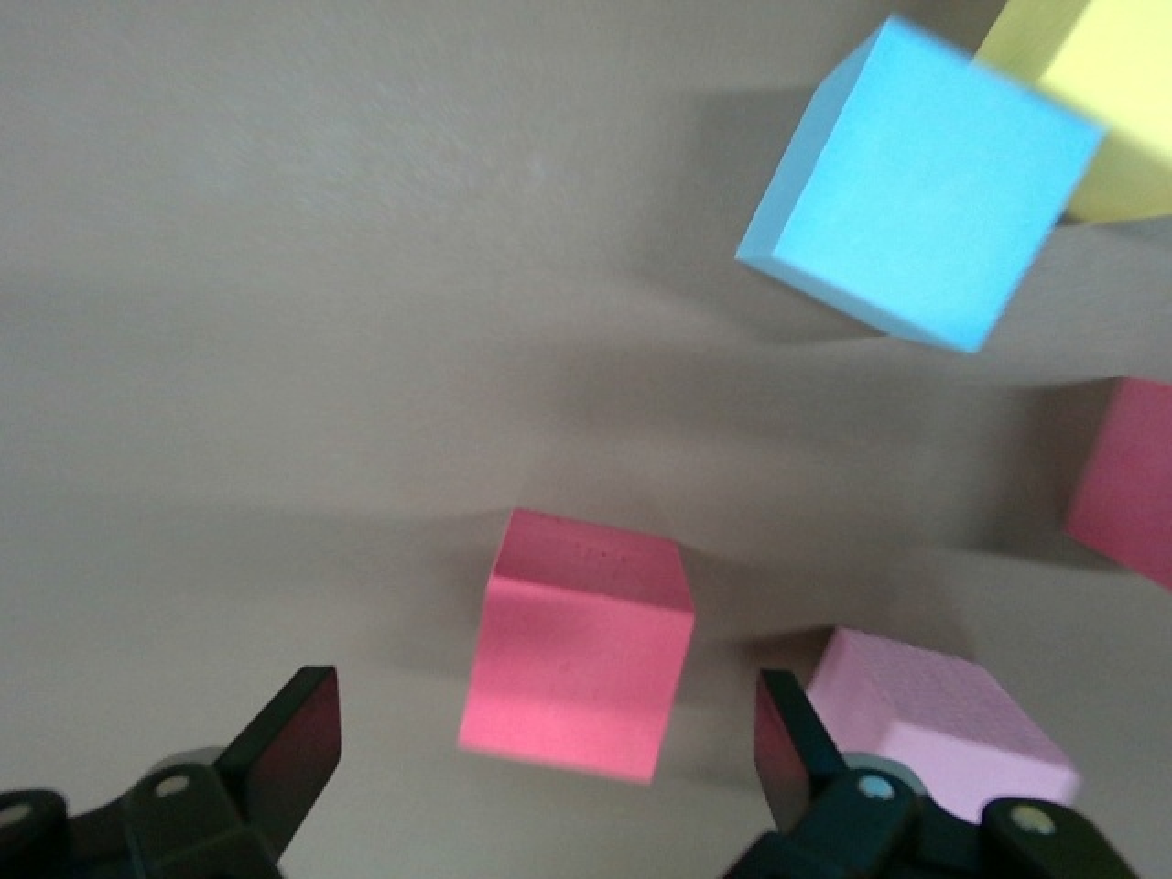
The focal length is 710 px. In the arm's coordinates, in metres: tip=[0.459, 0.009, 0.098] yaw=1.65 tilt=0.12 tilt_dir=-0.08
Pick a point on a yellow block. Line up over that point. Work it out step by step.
Yellow block: at (1096, 55)
Where the gripper would land: (557, 642)
Error right in the picture ~ 0.135 m
Error up in the picture ~ 0.151 m
Picture right, in the arm's axes = (cos(yaw), sin(yaw)) = (cos(1.65), sin(1.65)) = (-0.079, 0.997)
Picture up, in the arm's axes = (-sin(yaw), cos(yaw)) = (-0.997, -0.079)
Move = error right * picture right + error up * picture up = 0.135 * (-0.079, 0.997) + 0.151 * (-0.997, -0.079) = (-0.161, 0.123) m
Target = tip + move = (0.459, 0.009) + (-0.161, 0.123) = (0.298, 0.132) m
Length of the move = sqrt((-0.161)**2 + 0.123**2) = 0.203 m
Lined up already (within 0.02 m)? 0.203 >= 0.02, so no
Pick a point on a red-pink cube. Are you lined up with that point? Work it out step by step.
Red-pink cube: at (1121, 511)
Where the gripper would land: (557, 642)
Error right in the picture ~ 0.185 m
Error up in the picture ~ 0.023 m
Picture right, in the arm's axes = (cos(yaw), sin(yaw)) = (cos(1.65), sin(1.65)) = (-0.079, 0.997)
Picture up, in the arm's axes = (-sin(yaw), cos(yaw)) = (-0.997, -0.079)
Move = error right * picture right + error up * picture up = 0.185 * (-0.079, 0.997) + 0.023 * (-0.997, -0.079) = (-0.038, 0.183) m
Target = tip + move = (0.459, 0.009) + (-0.038, 0.183) = (0.421, 0.192) m
Length of the move = sqrt((-0.038)**2 + 0.183**2) = 0.187 m
Lined up (within 0.02 m)? 0.187 >= 0.02, so no
